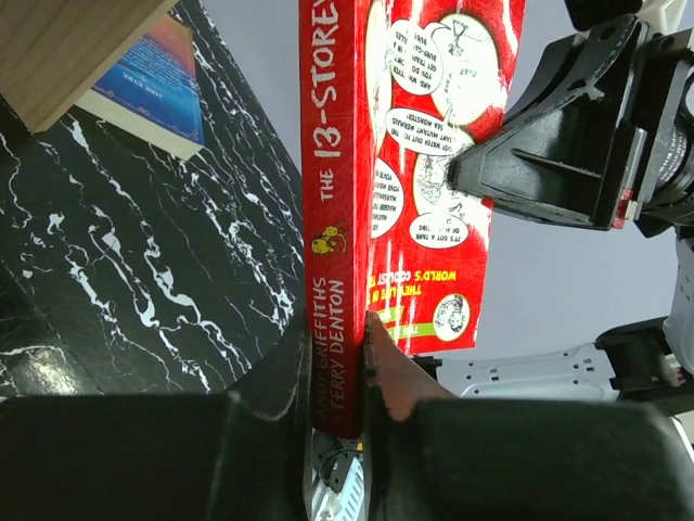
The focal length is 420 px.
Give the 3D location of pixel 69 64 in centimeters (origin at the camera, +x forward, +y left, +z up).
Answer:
(32.3, 21.5, 15.4)

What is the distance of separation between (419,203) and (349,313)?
0.267 ft

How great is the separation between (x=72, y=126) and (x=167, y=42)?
0.20 metres

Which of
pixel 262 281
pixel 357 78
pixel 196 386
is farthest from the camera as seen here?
pixel 262 281

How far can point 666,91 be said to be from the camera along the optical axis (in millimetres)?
196

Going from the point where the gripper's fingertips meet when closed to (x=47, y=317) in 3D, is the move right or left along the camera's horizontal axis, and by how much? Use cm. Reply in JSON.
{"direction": "left", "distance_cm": 22.3}

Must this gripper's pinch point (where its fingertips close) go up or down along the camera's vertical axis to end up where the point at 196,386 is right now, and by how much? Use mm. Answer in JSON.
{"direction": "down", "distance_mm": 97}

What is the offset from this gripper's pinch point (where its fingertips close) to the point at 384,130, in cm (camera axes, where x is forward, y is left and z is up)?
(1.2, -1.6, 7.0)

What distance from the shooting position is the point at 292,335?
0.11 metres

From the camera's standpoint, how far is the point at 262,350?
1.641ft

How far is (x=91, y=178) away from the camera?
38.9cm

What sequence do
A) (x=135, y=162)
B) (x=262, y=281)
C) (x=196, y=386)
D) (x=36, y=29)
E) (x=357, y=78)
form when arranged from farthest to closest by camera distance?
(x=262, y=281)
(x=135, y=162)
(x=196, y=386)
(x=36, y=29)
(x=357, y=78)

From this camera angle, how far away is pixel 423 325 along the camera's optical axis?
0.20m

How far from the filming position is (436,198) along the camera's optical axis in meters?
0.18

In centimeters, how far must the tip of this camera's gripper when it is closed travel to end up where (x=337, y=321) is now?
3.3

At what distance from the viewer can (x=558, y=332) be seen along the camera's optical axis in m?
0.74

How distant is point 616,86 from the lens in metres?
0.20

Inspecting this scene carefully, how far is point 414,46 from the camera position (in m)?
0.16

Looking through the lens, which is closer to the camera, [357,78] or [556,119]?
[357,78]

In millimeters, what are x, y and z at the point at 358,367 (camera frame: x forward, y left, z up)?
(119, -3, -29)

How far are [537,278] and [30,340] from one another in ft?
2.27

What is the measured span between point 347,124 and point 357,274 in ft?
0.12

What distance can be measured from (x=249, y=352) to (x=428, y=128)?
0.37 meters

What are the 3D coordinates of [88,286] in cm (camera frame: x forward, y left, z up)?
(34.8, 21.6, -1.8)

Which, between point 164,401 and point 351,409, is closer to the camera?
point 164,401

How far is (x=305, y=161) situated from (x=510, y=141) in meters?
0.12

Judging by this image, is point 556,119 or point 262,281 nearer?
point 556,119
